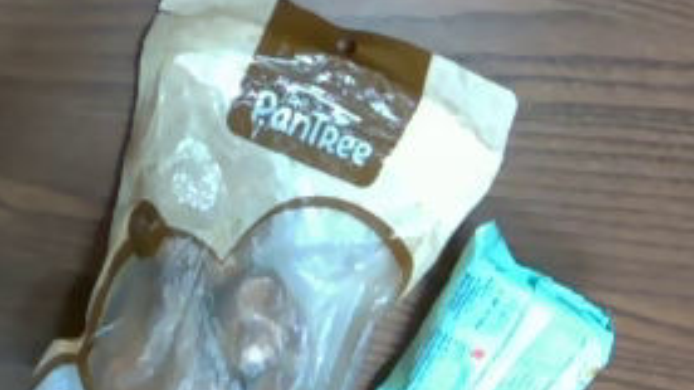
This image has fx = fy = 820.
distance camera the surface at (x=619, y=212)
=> Close to 15.4 inches.
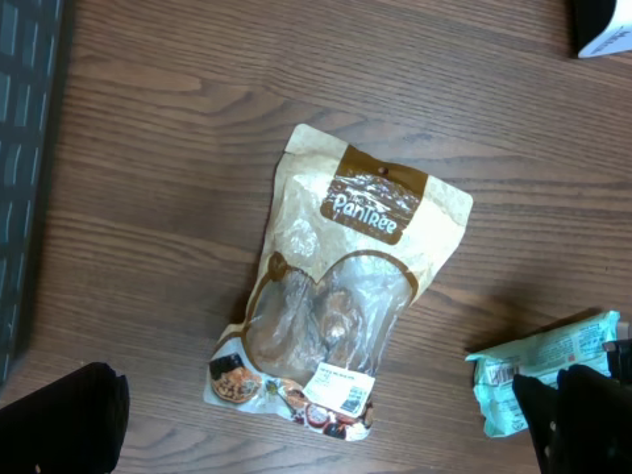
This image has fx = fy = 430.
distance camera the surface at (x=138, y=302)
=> Close to 13.7 inches.
